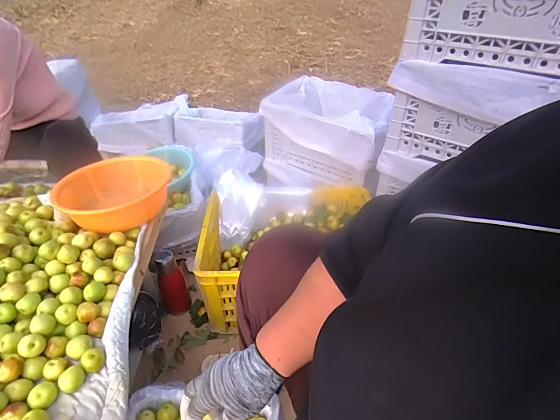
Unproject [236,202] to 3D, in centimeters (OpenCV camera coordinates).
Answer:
(-14.1, -2.4, 107.7)

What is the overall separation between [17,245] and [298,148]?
0.853 metres

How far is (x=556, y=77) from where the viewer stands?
614 millimetres

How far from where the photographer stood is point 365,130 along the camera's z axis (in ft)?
3.301

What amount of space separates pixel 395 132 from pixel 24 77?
1.195 metres

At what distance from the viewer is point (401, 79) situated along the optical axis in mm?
777

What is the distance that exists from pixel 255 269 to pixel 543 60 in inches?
26.02

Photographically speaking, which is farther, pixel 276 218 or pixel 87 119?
pixel 87 119

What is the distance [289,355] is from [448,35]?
697 mm

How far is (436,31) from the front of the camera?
69.9 cm

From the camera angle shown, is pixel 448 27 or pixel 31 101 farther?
pixel 31 101

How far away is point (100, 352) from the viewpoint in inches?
22.23

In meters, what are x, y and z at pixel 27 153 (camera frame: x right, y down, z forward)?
(-0.931, -0.209, 1.227)

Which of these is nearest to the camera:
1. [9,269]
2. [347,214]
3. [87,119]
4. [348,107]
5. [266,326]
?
[266,326]

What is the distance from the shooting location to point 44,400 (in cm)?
50.2

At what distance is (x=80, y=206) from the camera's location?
2.873ft

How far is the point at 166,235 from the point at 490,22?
1018 millimetres

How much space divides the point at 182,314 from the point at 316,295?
0.778 m

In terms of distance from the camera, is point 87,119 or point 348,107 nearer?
point 348,107

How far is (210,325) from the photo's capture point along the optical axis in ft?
3.381

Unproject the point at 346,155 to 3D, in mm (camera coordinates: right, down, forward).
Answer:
(220, -179, 1095)

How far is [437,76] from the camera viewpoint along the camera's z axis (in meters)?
0.715

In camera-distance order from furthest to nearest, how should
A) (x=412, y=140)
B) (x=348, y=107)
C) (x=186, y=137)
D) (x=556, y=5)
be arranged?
(x=186, y=137) > (x=348, y=107) > (x=412, y=140) > (x=556, y=5)
